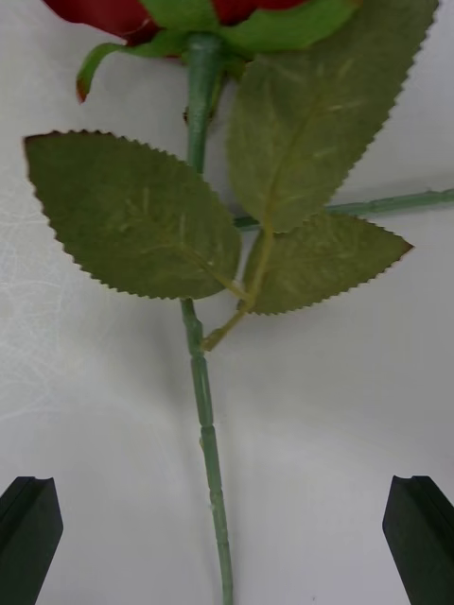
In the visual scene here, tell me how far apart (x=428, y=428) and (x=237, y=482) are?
4.04 inches

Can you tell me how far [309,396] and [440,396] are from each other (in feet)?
0.234

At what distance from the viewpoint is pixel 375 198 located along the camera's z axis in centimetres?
15.1

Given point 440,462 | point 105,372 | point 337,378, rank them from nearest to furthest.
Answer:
point 105,372 → point 337,378 → point 440,462

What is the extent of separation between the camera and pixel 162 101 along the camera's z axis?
127 millimetres

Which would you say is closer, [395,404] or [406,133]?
[406,133]

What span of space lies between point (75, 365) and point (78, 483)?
0.187 ft

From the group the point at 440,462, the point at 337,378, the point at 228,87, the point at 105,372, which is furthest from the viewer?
the point at 440,462

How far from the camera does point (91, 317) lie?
0.143 meters

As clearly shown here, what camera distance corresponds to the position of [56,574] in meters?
0.173

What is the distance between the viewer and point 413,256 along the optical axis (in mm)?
161

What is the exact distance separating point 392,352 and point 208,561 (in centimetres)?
14.1

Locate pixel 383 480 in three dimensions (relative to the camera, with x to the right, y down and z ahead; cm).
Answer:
(8.4, 9.5, 19.5)

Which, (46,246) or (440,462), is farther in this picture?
(440,462)

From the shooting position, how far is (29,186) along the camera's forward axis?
12.7 centimetres

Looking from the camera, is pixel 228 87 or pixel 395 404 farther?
pixel 395 404

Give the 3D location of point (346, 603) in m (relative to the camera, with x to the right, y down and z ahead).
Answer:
(0.072, 0.178, 0.216)

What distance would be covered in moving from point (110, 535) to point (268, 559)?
8.4 cm

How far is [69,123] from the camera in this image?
12.4 cm

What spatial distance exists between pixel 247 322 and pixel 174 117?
0.082 m

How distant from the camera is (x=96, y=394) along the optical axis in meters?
0.152

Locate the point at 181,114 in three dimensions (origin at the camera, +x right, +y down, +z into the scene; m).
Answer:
(-0.015, -0.066, 0.129)

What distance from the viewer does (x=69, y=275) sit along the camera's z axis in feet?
0.450
